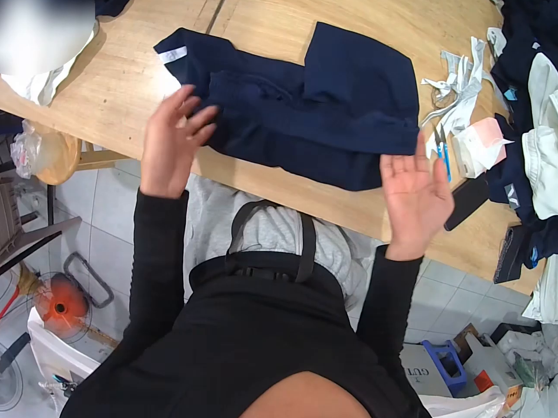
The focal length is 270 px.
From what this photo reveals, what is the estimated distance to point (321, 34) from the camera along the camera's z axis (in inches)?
14.94

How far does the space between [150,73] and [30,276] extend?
231.1 centimetres

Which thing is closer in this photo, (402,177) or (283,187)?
(402,177)

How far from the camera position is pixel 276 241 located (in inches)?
16.02

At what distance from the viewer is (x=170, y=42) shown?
37.2 centimetres

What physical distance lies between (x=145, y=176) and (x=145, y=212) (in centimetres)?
4.9

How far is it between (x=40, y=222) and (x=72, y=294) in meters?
0.720

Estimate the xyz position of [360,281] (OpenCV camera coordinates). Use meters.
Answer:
(0.162, 0.144, 0.501)

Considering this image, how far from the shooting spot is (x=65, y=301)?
1.061 meters

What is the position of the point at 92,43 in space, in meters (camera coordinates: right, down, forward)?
(-0.378, -0.341, 0.368)

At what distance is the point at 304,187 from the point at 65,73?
1.788ft

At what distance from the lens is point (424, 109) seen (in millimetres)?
439

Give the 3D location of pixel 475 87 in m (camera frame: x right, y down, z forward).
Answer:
(0.414, -0.250, 0.399)

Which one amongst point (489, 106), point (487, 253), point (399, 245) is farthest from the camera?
point (487, 253)

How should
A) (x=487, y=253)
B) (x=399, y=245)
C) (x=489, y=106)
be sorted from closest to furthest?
(x=399, y=245)
(x=489, y=106)
(x=487, y=253)

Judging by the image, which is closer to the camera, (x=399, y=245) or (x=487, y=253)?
(x=399, y=245)

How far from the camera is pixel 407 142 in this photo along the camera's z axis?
35.1 centimetres

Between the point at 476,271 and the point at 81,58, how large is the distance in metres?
1.063

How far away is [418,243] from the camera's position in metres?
0.353

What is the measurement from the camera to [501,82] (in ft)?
1.312

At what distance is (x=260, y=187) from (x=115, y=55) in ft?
1.294

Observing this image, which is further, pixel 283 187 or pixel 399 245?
pixel 283 187

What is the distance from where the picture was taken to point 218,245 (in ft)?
1.342
